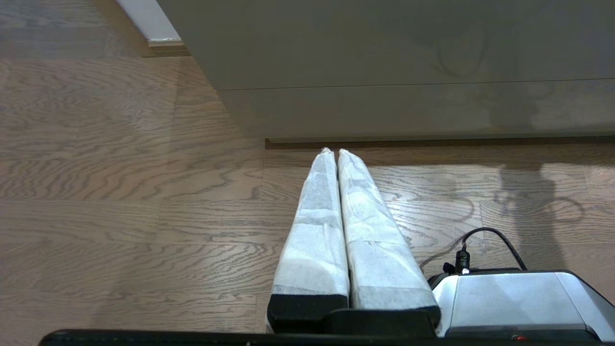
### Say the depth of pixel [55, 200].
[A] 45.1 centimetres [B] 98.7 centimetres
B

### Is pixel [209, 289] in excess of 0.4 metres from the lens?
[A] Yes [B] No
A

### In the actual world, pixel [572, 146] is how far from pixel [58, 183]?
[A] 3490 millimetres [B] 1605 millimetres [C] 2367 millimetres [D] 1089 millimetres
B

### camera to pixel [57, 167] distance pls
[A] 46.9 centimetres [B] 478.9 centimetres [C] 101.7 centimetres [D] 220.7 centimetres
C

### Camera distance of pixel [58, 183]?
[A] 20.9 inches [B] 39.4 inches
B

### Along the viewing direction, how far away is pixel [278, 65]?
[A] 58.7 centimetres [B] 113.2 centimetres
A

